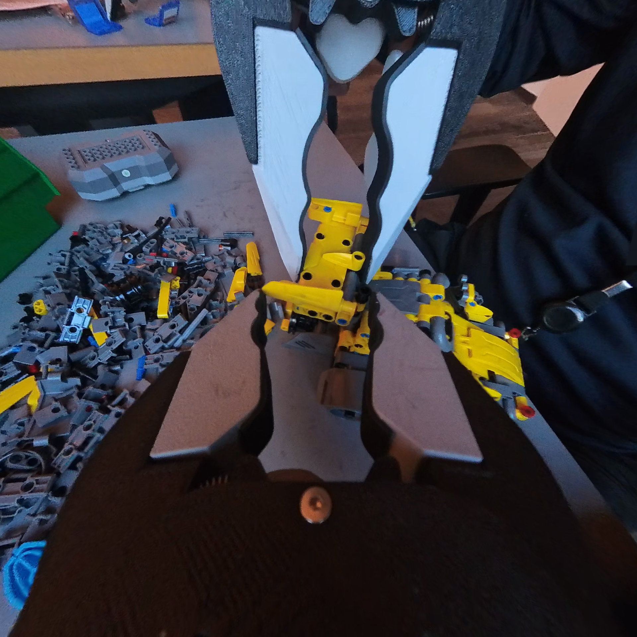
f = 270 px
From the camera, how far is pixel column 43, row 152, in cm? 33.2 cm
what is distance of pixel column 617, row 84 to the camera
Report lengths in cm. 22.2 cm
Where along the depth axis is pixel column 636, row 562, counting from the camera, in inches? 7.0 in
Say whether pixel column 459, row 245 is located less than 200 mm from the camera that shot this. no
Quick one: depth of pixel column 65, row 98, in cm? 35.3 cm
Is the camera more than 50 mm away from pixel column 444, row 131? yes
